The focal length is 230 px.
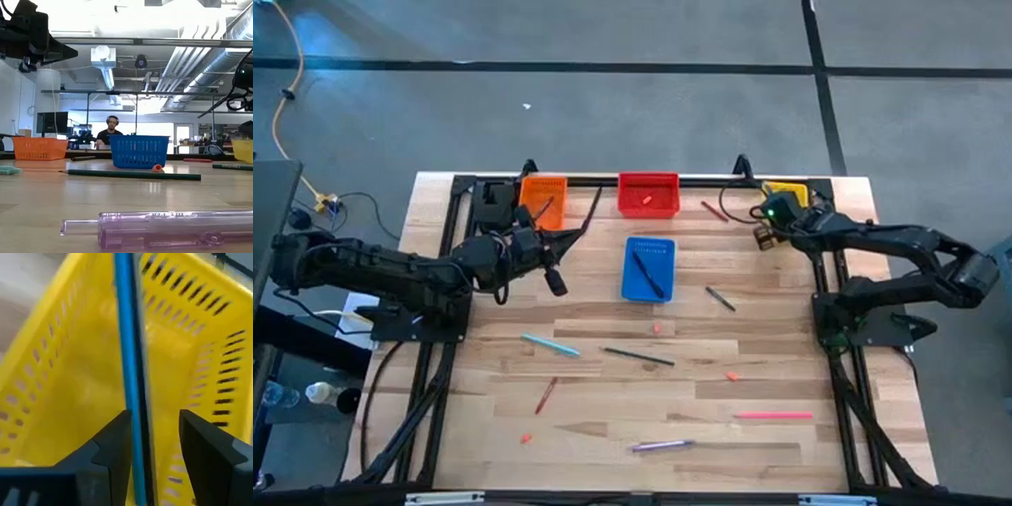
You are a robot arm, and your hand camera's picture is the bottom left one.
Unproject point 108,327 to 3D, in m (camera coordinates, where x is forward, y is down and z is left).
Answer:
(0.162, -0.036, 0.012)

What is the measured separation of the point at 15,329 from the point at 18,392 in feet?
0.184

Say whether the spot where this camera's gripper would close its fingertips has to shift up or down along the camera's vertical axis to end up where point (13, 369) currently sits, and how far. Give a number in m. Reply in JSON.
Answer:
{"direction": "up", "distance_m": 0.023}

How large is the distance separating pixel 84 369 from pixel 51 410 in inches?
1.28

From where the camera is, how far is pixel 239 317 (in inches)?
5.85

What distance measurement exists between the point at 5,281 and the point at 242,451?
0.530 feet

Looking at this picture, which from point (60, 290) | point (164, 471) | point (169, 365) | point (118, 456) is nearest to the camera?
point (118, 456)

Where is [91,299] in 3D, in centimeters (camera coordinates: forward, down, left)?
(15.6, -5.5, 2.3)

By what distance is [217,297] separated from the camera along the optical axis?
0.143 m

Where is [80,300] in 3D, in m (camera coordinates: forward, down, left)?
(0.141, -0.049, 0.028)

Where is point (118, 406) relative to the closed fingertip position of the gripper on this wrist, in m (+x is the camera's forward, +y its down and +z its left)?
(0.041, -0.001, 0.021)

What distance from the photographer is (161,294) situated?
0.150 m

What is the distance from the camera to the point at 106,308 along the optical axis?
16.4cm

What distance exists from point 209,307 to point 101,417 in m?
0.102

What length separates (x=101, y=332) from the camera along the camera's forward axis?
0.159 m

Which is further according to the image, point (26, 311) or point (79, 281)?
point (26, 311)

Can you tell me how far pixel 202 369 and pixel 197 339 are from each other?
25 mm

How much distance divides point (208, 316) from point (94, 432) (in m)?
0.110

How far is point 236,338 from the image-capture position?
145mm

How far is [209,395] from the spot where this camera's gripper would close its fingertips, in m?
0.054

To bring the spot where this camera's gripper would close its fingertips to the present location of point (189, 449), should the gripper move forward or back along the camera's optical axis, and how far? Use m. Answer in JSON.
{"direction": "back", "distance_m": 0.020}

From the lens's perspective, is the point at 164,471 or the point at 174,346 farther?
the point at 174,346

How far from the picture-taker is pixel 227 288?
0.135 m

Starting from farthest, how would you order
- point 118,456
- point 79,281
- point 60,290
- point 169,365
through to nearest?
point 169,365
point 79,281
point 60,290
point 118,456

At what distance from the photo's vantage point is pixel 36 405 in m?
0.132

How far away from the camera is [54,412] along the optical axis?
5.38 inches

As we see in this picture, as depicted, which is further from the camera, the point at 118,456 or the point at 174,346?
the point at 174,346
